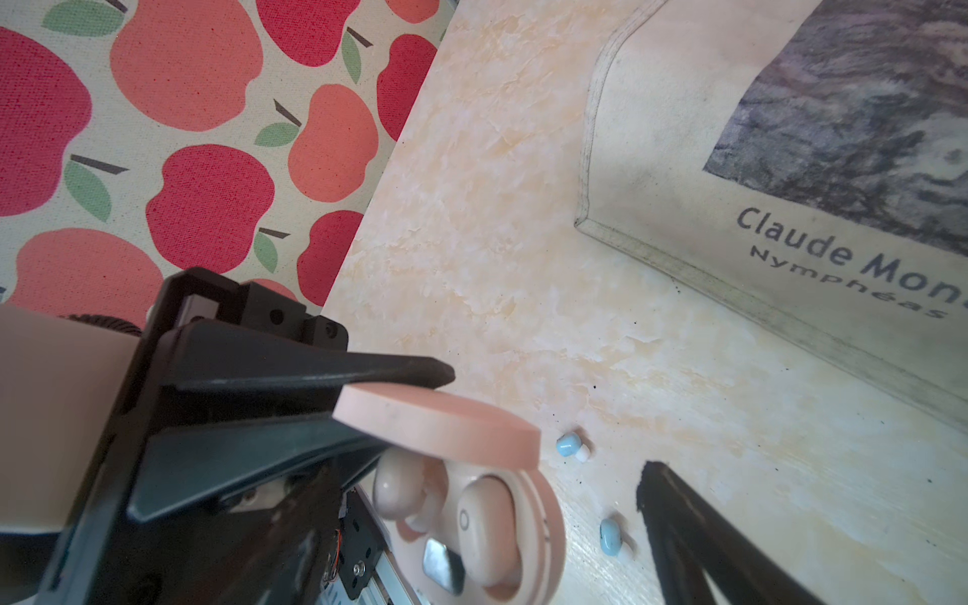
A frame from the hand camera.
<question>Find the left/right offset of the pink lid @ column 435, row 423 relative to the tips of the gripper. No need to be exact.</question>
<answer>left 1 cm</answer>
